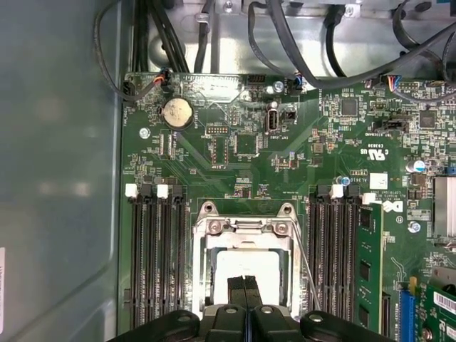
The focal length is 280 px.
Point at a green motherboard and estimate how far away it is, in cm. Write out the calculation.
Position in the image: (246, 146)
Edge pixels: (120, 202), (433, 210)
Apparent size = √((433 - 120)² + (210 - 202)²) = 313 px
Physical size ≈ 22.4 cm
Distance = focal length · physical size / apparent size = 280 · 22.4 / 313 = 20.0 cm
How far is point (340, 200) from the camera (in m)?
0.19
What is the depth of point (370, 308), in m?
0.18
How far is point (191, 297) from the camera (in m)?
0.20
